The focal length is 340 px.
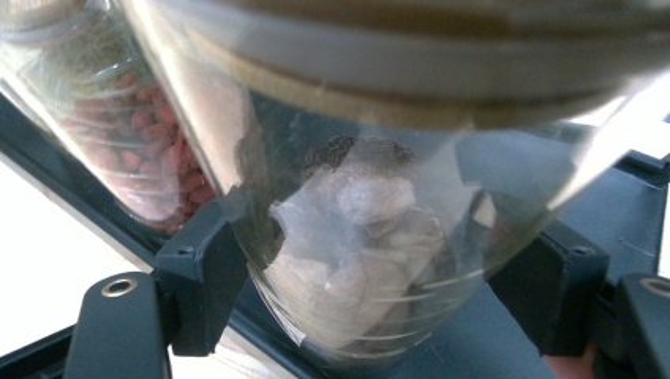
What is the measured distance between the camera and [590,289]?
0.068 m

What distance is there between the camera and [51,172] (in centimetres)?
18.7

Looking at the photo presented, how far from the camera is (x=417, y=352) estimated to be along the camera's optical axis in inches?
5.80

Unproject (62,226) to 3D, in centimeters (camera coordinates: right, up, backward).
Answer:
(-14.8, -2.0, -18.5)

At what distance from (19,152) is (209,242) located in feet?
0.646

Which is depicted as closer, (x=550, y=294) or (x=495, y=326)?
(x=550, y=294)

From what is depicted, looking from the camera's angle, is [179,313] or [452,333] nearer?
[179,313]

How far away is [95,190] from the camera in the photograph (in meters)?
0.186

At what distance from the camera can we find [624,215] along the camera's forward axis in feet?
0.616

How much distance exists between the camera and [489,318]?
15.6cm

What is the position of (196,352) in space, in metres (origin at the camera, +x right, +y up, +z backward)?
(-0.029, -0.034, -0.072)

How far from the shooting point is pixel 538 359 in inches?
5.76

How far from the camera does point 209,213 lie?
0.276ft

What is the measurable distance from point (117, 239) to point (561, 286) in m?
0.180

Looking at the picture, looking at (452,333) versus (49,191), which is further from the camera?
(49,191)

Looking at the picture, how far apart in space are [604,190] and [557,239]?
167 millimetres

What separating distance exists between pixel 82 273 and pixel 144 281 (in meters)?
0.143

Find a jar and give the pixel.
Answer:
(356, 229)
